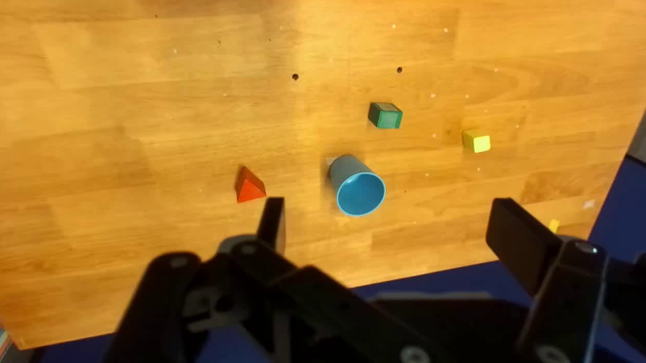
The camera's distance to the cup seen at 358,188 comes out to 26.0 inches.
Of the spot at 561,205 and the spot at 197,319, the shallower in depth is the spot at 197,319.
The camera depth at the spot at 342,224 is 28.2 inches.
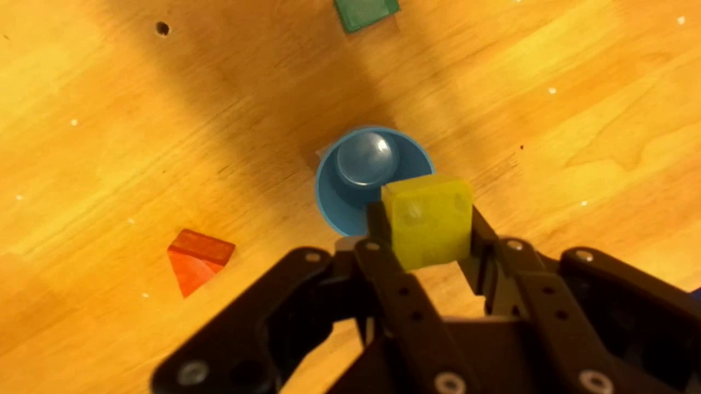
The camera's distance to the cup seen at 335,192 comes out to 13.1 inches.
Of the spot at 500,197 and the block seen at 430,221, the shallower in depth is the block seen at 430,221.
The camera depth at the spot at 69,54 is 12.8 inches.
